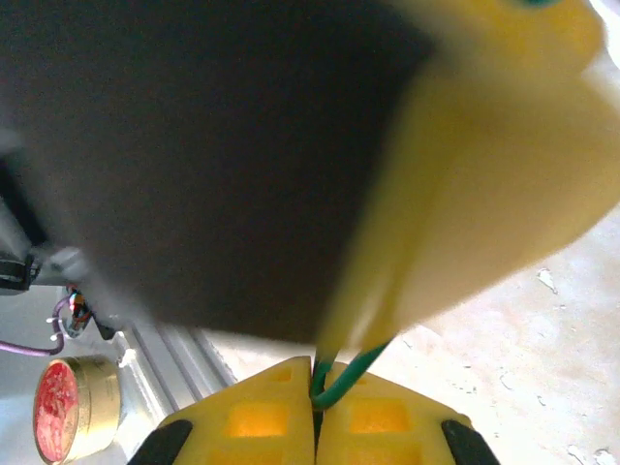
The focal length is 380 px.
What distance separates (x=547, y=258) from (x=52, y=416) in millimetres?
437

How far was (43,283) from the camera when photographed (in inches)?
15.64

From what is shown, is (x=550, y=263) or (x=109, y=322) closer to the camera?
(x=550, y=263)

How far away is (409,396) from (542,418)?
0.503 ft

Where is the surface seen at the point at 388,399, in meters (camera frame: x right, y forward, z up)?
(0.015, 0.071, -0.030)

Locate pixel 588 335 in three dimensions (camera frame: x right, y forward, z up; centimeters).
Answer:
(12.9, 17.5, -4.6)

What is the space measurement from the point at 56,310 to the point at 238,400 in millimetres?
508

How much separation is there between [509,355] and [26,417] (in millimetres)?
605

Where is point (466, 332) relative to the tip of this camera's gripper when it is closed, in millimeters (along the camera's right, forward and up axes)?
(84, 112, -17)

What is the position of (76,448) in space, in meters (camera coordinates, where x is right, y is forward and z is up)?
(-0.213, 0.343, -0.192)

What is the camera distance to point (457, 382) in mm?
204

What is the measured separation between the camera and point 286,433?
0.061 meters

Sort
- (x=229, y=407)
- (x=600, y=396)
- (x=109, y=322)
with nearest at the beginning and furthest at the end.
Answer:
(x=229, y=407)
(x=600, y=396)
(x=109, y=322)

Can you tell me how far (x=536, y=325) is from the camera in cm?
18.8

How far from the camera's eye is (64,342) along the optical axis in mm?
456

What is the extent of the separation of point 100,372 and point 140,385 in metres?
0.047

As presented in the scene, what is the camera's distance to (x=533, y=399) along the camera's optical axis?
184mm

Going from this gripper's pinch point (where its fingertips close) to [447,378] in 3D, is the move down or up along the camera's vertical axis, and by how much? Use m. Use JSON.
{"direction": "down", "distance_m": 0.042}

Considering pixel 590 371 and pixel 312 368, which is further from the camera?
pixel 590 371

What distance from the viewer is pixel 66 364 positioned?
36.6cm

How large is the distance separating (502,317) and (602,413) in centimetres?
5.6

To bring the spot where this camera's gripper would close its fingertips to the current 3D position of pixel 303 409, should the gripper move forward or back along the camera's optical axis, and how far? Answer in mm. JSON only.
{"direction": "back", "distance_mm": 25}

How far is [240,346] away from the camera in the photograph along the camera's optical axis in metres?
0.298

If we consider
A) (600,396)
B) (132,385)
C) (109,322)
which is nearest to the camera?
(600,396)

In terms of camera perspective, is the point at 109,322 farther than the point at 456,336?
Yes

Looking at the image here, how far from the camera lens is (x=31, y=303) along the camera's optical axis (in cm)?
53.9

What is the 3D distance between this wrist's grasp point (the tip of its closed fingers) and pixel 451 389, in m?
0.144
